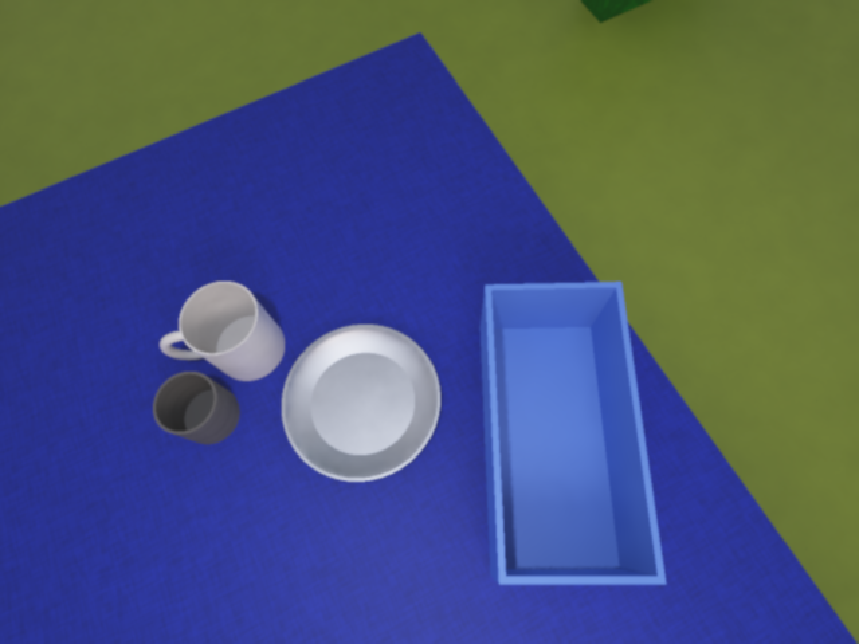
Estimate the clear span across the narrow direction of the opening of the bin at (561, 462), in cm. 11.5
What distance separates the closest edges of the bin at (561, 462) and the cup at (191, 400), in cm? 26.0
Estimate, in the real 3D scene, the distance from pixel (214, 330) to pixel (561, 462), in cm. 39.4
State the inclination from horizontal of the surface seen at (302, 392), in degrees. 22
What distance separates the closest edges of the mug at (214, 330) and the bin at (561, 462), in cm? 21.9
